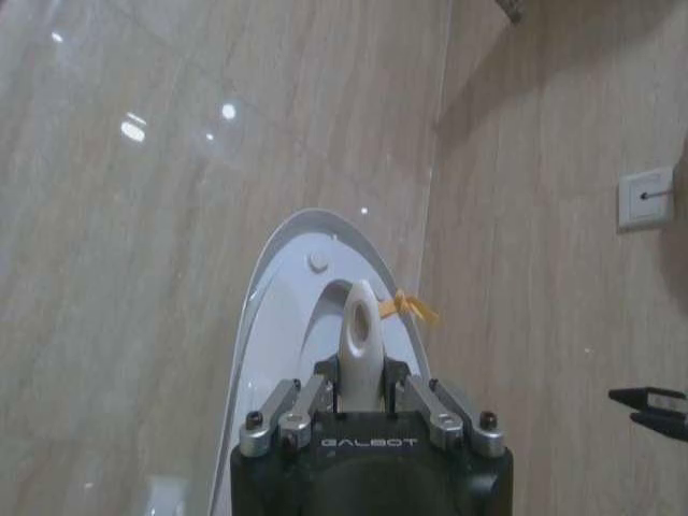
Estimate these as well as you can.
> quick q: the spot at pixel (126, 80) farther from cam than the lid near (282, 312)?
Yes.
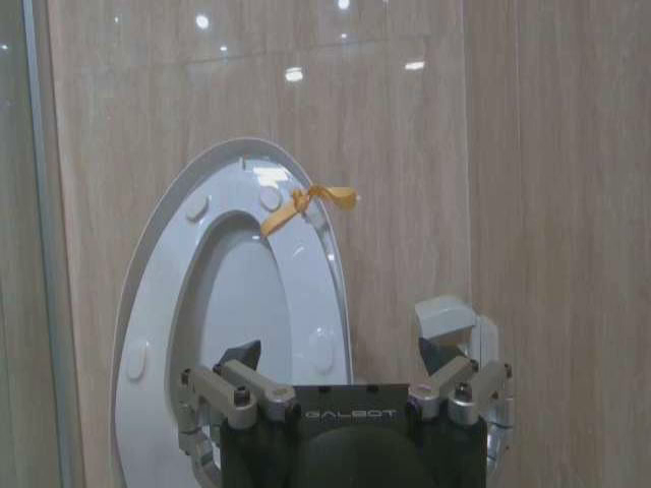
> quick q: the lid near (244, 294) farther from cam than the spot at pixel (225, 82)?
No.
